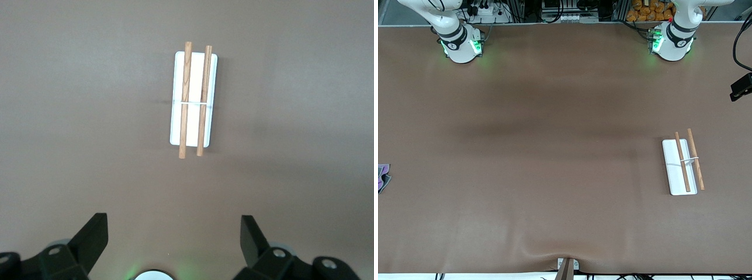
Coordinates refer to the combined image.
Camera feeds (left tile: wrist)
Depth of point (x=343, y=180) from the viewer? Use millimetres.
About 634 mm from the camera.
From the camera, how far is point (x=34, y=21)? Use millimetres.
It's about 566 mm away.
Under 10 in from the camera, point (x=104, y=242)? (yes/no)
yes
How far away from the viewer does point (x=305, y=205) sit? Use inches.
Roughly 25.7 in from the viewpoint.
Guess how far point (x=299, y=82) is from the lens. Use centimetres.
I'd say 58.1 cm.
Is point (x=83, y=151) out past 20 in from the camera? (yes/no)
yes
